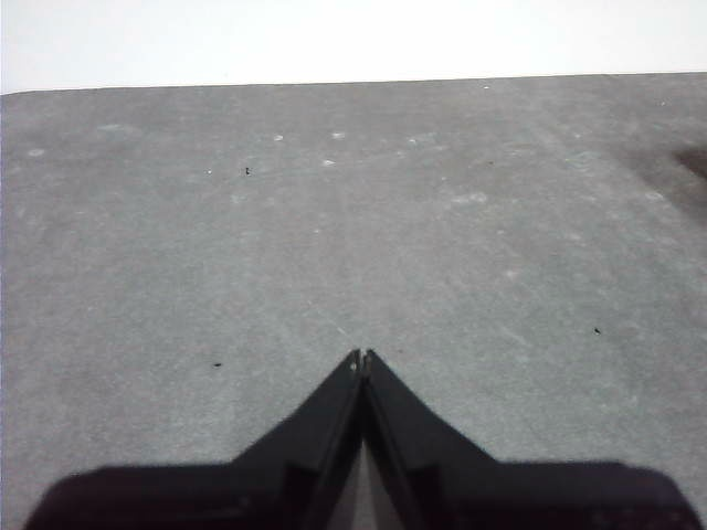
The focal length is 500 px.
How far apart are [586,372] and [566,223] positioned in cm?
16.1

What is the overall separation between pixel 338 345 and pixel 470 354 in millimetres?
74

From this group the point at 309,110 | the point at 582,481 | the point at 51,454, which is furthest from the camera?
the point at 309,110

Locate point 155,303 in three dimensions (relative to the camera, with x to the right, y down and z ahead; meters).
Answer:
(-0.127, 0.023, 0.310)

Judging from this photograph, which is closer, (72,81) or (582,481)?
(582,481)

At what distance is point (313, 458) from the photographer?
8.0cm

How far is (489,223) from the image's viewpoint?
0.395 m

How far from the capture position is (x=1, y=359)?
0.270m

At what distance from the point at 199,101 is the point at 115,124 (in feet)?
0.355

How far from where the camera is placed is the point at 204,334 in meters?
0.289

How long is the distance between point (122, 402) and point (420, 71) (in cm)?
60.1

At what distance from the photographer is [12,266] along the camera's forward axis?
1.110 ft

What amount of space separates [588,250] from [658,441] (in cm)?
16.4

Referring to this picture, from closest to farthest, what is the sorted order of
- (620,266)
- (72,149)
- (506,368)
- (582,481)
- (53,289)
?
(582,481) → (506,368) → (53,289) → (620,266) → (72,149)

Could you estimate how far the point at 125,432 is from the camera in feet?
0.768

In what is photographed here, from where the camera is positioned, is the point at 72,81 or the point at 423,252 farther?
the point at 72,81

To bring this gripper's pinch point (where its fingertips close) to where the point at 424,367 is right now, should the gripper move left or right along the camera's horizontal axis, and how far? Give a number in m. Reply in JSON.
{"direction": "right", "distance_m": 0.034}

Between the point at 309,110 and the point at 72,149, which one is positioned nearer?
the point at 72,149

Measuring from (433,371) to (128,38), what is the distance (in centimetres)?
59.3

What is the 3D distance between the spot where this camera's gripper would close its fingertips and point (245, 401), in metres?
0.137

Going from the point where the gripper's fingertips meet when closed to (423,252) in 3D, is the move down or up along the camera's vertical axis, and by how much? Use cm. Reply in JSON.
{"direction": "up", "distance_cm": 3.7}

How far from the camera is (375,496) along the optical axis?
10.8cm

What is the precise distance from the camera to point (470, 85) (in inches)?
27.11

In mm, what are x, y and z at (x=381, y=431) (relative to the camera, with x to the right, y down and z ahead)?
(4, 31, 93)

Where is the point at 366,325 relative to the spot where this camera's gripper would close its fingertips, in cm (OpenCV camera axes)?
(0.3, 0.9, 16.5)

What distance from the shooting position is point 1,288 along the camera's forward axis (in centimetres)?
31.9

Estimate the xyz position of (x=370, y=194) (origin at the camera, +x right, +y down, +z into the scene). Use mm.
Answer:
(8, -61, 432)
